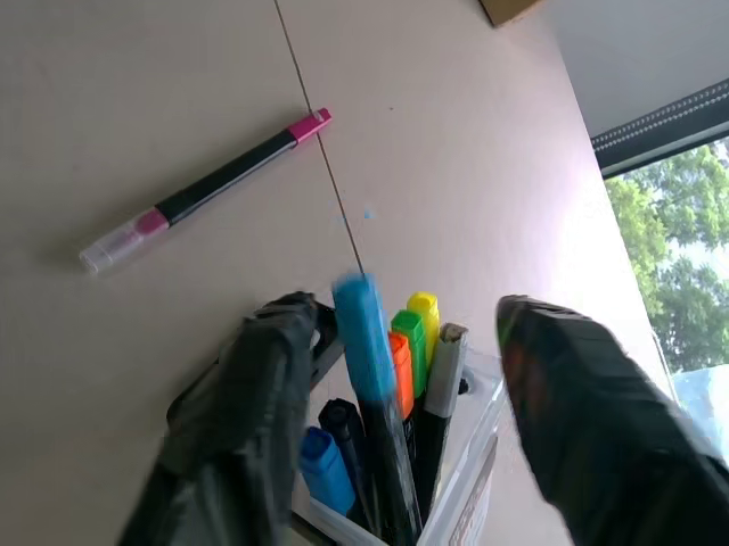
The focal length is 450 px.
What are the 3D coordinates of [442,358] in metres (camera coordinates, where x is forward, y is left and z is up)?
(0.164, -0.030, -0.031)

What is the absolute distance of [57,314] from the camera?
16.0cm

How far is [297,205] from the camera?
0.239 m

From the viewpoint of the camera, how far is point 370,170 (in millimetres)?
281

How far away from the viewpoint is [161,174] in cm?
19.6

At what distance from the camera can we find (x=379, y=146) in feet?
0.953

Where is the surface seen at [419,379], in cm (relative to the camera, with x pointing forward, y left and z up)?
(16.1, -2.1, -3.8)

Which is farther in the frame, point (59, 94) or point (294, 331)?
point (59, 94)

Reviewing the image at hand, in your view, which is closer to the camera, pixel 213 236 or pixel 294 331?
pixel 294 331

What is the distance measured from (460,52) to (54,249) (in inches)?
14.00

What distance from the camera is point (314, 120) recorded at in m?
0.253

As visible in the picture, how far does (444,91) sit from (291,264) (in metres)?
0.217

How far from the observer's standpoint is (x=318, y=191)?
250 millimetres

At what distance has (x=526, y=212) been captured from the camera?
0.401 meters

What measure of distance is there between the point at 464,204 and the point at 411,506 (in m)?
0.235

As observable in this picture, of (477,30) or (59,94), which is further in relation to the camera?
(477,30)

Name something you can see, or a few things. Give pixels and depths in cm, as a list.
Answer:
- blue-capped pen (367, 342): 12.9 cm

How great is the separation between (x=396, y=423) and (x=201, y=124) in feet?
0.540
